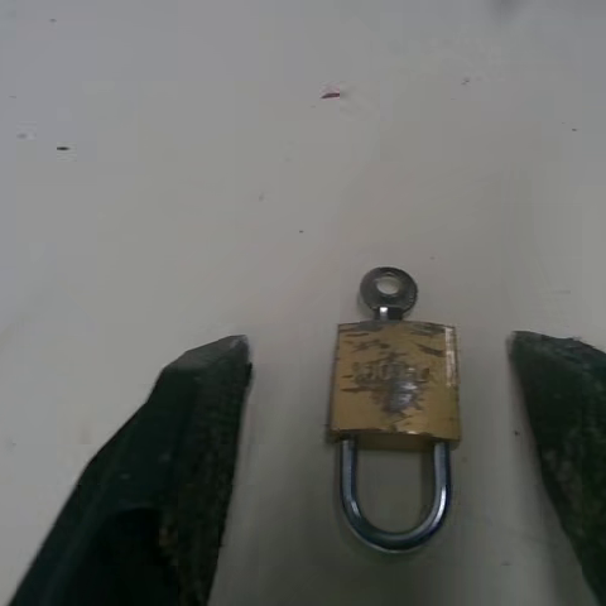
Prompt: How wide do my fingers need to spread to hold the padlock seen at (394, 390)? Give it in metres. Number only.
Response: 0.023

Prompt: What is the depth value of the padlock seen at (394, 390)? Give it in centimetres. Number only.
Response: 9.1

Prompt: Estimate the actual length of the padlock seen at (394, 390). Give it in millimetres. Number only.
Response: 57

